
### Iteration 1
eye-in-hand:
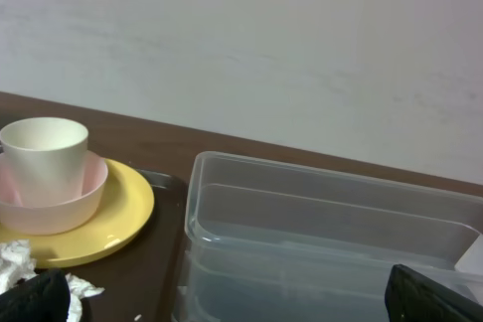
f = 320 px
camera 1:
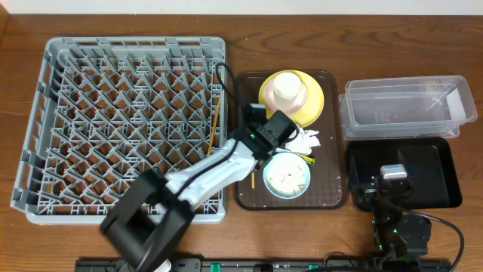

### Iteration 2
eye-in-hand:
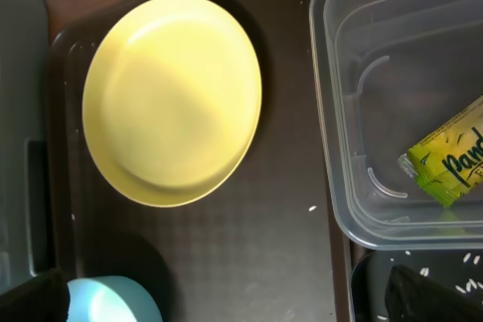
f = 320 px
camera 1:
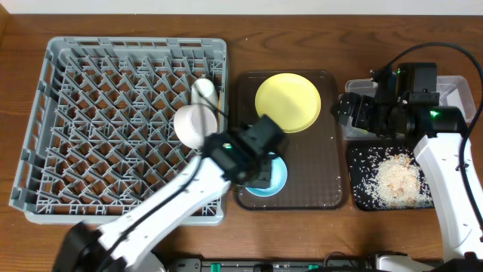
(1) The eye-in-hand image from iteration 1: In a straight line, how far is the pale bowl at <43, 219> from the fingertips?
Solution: approx 10.1 inches
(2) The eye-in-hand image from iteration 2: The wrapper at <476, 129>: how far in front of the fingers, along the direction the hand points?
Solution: 4.7 inches in the pointing direction.
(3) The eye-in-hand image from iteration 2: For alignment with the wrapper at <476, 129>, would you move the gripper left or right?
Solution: Right for the wrapper at <476, 129>.
